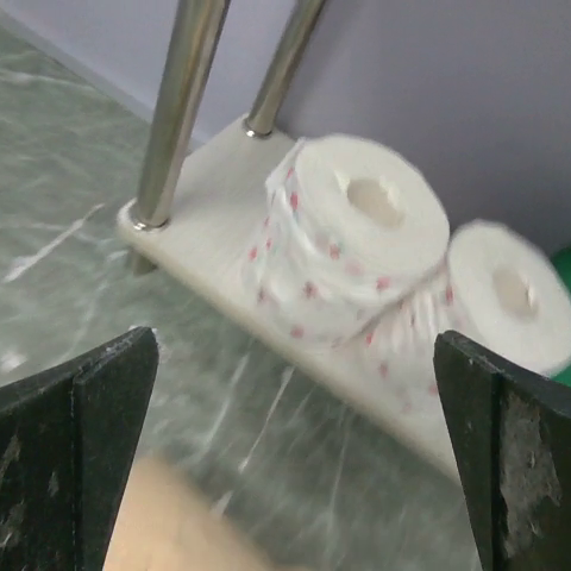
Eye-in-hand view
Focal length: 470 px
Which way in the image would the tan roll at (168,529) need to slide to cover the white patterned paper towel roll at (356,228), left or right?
right
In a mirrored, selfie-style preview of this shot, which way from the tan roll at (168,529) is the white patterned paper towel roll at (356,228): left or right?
left
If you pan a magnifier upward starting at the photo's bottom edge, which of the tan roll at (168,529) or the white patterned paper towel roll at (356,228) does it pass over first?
the tan roll
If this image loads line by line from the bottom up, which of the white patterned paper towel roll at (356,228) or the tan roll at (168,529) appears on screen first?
the tan roll
